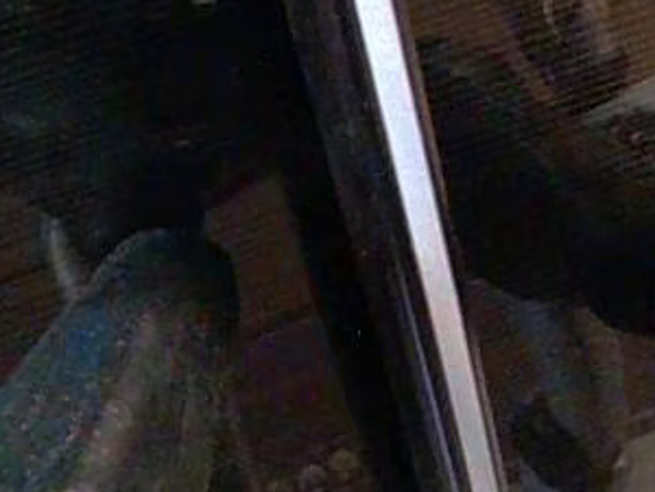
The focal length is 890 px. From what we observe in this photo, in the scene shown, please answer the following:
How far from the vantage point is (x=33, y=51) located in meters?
0.087

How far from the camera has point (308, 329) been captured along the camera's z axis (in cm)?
10.3

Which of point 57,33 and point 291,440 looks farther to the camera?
point 291,440

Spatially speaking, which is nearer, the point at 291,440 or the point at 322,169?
the point at 322,169

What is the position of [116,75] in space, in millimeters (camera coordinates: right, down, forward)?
(-21, -17, 89)

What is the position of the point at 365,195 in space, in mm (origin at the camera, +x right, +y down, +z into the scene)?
(4, -5, 89)

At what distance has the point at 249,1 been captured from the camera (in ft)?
0.277

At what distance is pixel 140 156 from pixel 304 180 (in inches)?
0.66

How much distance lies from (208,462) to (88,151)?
0.034 m

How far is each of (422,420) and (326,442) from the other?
0.052ft

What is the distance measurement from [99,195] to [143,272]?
0.011 m

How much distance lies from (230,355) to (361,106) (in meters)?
0.034

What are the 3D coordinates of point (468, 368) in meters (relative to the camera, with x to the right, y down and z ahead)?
(0.015, 0.013, 0.096)

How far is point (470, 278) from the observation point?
0.099 m

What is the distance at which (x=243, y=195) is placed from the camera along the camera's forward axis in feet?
0.312

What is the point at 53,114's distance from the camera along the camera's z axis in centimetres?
9.0

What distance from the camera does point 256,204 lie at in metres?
0.096

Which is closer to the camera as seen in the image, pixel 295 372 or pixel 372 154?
pixel 372 154

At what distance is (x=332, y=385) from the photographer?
0.108 m

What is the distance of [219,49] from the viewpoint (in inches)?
3.45
